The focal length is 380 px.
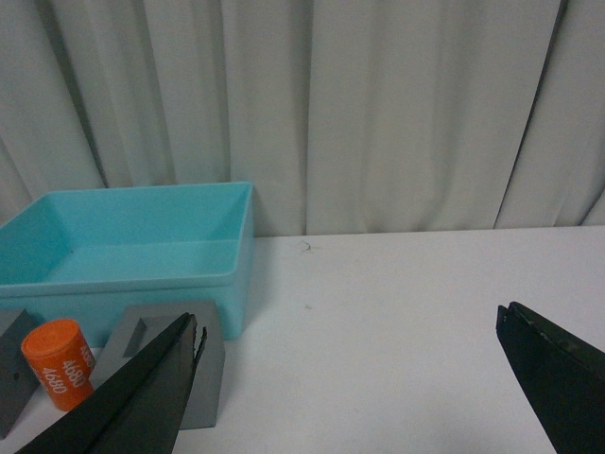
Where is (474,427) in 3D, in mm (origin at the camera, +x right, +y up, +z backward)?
(156, -179, -341)

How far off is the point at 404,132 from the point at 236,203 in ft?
0.89

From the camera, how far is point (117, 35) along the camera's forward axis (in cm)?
45.5

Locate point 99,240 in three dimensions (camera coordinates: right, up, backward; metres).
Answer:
(-0.331, -0.015, -0.608)

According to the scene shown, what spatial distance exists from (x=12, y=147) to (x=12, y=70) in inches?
4.35

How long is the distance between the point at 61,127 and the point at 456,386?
0.59 meters

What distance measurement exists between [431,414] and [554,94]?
0.43 meters

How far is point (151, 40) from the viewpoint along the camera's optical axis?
0.46m

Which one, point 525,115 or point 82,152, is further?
point 82,152

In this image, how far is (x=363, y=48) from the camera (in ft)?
1.51

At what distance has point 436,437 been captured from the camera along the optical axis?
13.16 inches

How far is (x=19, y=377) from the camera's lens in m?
0.36

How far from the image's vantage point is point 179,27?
0.45m

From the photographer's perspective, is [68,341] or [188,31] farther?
[188,31]

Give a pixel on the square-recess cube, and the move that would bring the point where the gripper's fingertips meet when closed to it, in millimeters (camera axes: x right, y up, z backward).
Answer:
(205, 386), offset (-94, -113, -227)

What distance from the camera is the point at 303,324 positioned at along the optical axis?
0.46 metres

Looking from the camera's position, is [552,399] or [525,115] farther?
[525,115]

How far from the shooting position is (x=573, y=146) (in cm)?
53.5
